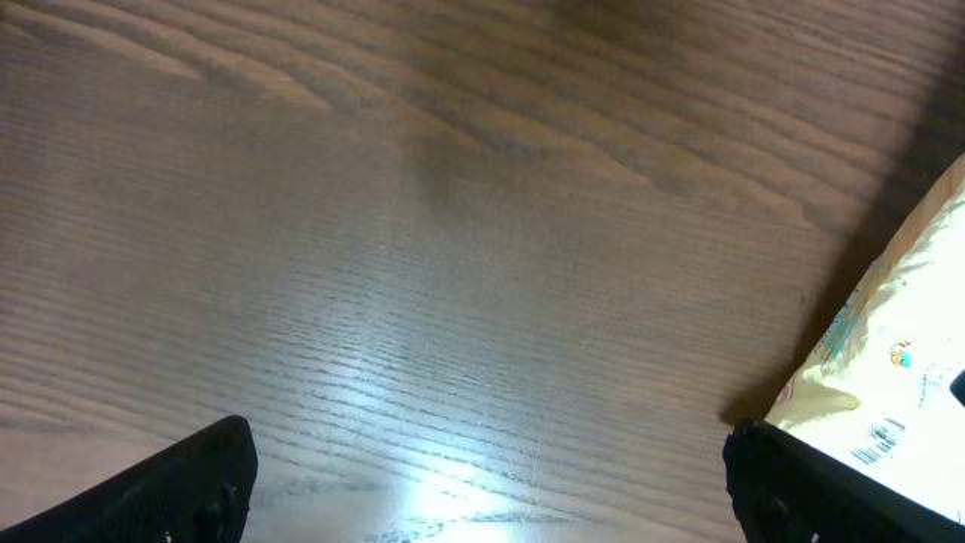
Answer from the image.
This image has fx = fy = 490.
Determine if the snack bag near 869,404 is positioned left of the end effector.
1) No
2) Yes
1)
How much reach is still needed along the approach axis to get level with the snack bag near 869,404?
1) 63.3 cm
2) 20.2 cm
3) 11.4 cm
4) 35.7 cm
3)
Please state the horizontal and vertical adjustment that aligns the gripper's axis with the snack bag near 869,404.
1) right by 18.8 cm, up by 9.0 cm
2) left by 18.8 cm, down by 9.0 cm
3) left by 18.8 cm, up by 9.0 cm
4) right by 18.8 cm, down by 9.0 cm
4)
